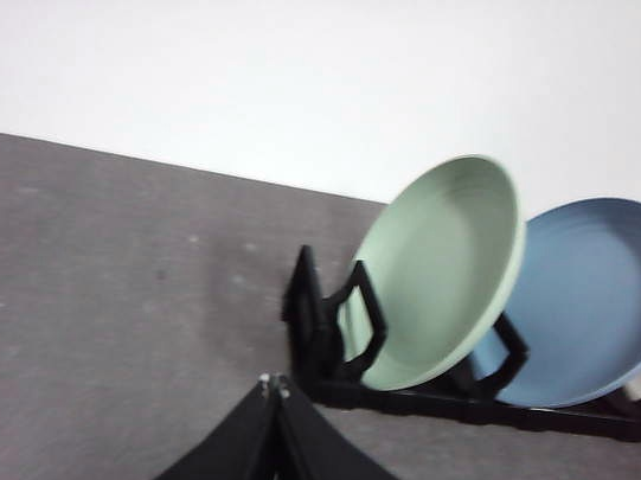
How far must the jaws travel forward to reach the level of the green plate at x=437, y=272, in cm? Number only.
31.0
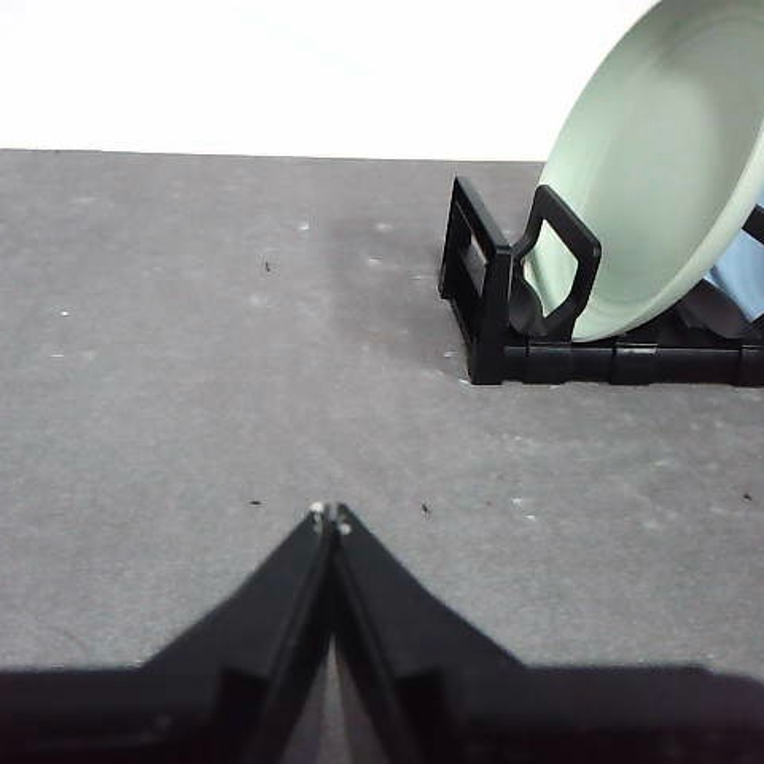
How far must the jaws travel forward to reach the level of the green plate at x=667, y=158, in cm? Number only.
30.9
